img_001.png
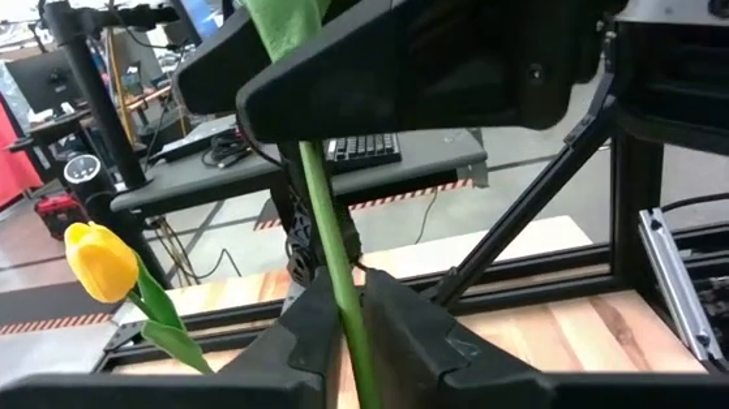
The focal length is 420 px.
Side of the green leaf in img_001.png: left.
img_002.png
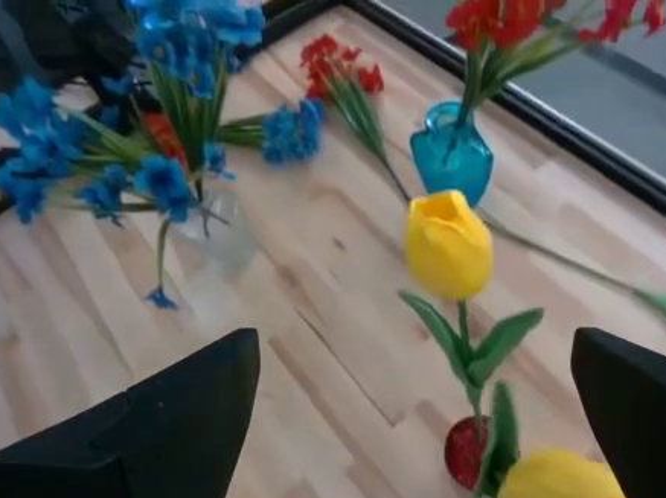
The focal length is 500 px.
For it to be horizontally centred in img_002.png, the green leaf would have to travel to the left.
